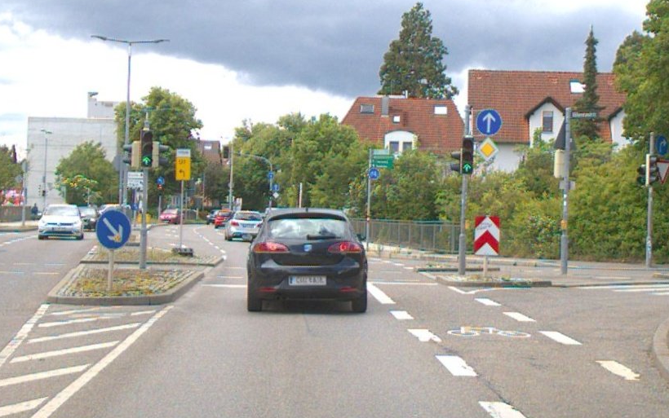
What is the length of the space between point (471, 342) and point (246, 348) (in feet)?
8.36

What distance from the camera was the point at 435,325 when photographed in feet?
54.8

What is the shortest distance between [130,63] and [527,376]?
47992mm

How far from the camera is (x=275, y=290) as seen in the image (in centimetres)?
1778

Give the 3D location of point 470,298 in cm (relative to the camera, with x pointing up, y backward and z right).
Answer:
(-144, -2212, 228)

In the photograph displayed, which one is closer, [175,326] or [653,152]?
[175,326]

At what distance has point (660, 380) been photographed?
39.1 ft

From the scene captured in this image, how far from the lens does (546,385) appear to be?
1106 centimetres

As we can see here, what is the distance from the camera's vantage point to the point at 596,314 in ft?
63.4

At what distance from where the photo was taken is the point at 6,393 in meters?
10.4

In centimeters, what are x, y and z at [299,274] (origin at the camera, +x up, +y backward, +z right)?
(-84, -1778, -47)

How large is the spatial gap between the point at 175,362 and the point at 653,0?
101ft

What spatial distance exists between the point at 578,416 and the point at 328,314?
8.96 m

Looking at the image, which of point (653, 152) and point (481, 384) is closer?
point (481, 384)

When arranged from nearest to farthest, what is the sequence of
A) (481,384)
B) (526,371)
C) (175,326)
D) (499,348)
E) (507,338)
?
(481,384)
(526,371)
(499,348)
(507,338)
(175,326)

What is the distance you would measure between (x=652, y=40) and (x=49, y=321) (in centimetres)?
2611

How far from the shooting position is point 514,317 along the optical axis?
18.4 meters

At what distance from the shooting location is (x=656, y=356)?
13.8 meters

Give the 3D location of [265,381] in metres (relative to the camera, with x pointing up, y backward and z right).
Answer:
(-1.41, -11.27, -0.59)

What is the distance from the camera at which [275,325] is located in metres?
16.5

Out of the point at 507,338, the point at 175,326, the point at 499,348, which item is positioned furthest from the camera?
the point at 175,326

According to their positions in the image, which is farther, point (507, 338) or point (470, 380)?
point (507, 338)

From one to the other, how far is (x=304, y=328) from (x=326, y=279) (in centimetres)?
203
